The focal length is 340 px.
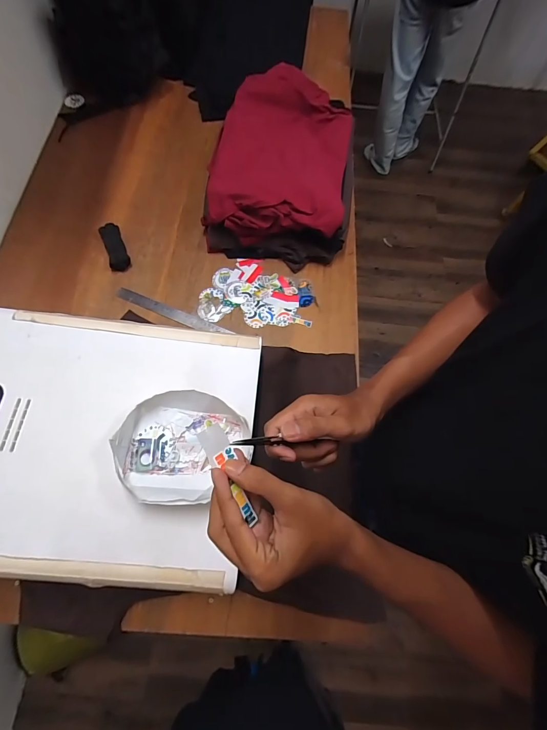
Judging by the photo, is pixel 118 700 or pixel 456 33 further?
pixel 456 33

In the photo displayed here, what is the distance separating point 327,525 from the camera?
0.287 meters

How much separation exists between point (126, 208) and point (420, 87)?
180.9 cm

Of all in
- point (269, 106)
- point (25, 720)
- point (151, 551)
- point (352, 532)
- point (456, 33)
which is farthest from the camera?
point (456, 33)

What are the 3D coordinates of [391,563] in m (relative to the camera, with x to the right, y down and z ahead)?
(0.106, 0.178, 0.306)

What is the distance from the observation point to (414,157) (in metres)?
2.164

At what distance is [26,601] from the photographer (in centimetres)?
58.3

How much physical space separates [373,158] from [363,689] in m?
2.561

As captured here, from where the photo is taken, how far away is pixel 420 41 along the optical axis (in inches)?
61.19

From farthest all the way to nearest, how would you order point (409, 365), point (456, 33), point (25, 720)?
point (456, 33) → point (25, 720) → point (409, 365)

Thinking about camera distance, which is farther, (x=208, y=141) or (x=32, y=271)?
(x=208, y=141)

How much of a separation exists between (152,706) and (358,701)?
70.9 cm

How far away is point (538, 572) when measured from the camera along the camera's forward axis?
242mm

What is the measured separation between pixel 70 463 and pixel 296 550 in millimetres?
407

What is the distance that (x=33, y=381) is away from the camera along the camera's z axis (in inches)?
21.82

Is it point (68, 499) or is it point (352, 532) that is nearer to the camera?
point (352, 532)

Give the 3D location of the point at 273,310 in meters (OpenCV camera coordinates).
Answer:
(0.001, -0.129, 0.818)

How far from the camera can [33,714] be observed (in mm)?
1138

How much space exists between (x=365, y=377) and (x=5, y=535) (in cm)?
137.2

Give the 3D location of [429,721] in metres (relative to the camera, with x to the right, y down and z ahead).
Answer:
(0.530, 1.208, 1.158)

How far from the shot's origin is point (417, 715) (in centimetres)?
116.6

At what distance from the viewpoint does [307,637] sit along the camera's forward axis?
0.582 meters

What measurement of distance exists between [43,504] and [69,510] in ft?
0.131
